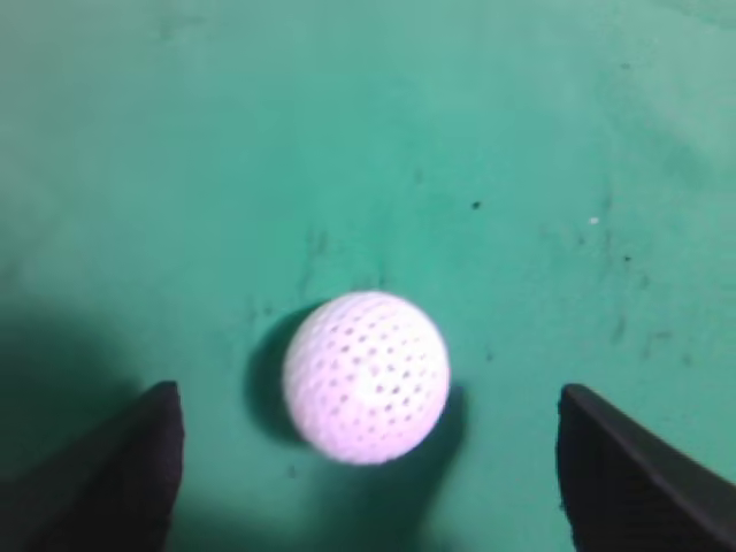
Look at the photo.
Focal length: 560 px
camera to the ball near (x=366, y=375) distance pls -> 129 mm
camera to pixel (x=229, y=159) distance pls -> 151 mm
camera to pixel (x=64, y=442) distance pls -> 170 mm
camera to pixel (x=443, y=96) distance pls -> 147 mm
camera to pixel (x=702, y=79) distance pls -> 145 mm
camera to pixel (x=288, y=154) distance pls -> 151 mm
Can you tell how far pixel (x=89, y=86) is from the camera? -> 148 mm
